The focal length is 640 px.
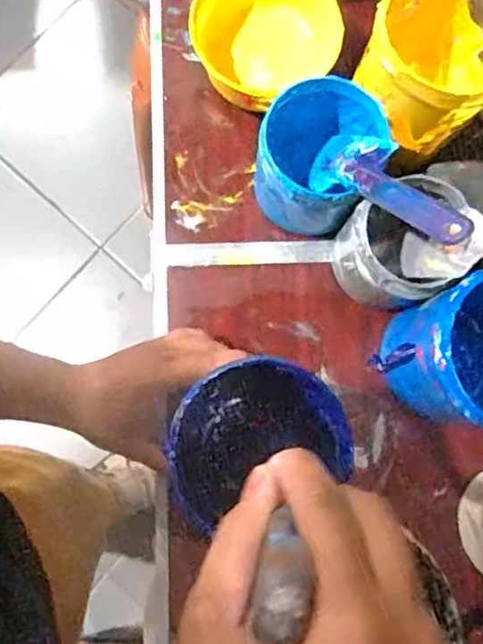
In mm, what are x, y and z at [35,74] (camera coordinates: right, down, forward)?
(-512, -614, 1532)

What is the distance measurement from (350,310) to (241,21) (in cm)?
25.1

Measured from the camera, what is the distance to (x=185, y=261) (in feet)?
1.665

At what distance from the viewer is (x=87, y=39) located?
1451 millimetres

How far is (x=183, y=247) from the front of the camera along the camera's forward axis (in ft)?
1.671

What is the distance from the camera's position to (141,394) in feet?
1.377

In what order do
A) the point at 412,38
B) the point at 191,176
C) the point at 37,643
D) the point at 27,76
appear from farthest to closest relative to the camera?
the point at 27,76 > the point at 191,176 > the point at 412,38 > the point at 37,643

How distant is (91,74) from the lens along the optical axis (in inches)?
59.86

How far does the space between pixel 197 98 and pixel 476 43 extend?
225mm

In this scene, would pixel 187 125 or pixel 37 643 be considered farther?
pixel 187 125

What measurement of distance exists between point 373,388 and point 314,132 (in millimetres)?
205

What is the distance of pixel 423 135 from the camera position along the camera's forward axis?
437 mm

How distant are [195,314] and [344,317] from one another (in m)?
0.119

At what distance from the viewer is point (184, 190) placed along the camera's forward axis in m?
0.514

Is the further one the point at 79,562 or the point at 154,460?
the point at 79,562

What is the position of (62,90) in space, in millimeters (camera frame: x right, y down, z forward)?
(-449, -580, 1551)

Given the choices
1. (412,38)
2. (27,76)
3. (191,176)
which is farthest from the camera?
(27,76)

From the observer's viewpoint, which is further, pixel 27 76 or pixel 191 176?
pixel 27 76

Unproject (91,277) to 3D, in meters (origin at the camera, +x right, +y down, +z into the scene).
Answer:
(-0.287, -0.088, 1.217)

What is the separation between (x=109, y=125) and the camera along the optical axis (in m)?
1.601

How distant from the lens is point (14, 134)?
1.609 metres

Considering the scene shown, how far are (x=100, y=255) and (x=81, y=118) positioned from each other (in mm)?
571

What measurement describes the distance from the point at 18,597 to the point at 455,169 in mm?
421
